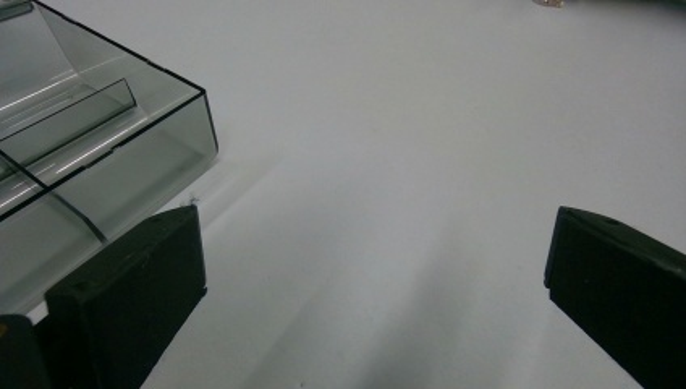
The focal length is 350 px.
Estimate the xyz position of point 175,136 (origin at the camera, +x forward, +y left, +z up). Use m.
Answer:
(0.142, 0.068, 0.023)

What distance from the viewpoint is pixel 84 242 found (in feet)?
0.46

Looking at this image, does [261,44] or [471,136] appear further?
[261,44]

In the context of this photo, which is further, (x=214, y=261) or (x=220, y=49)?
(x=220, y=49)

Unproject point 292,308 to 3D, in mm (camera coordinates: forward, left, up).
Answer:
(141, 21, -46)

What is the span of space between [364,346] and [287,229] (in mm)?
62

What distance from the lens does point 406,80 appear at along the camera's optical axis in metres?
0.24

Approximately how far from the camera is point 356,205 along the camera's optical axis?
0.17 metres

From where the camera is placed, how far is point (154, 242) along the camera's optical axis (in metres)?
0.07

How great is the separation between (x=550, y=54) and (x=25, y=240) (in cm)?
34.2

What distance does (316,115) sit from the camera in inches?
8.36

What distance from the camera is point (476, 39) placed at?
0.28 metres

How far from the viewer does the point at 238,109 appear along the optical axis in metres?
0.21

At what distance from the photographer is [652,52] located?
29.3cm

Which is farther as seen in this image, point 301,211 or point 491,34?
point 491,34

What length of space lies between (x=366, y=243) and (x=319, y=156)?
2.30 inches

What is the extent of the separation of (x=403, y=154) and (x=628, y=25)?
290 millimetres
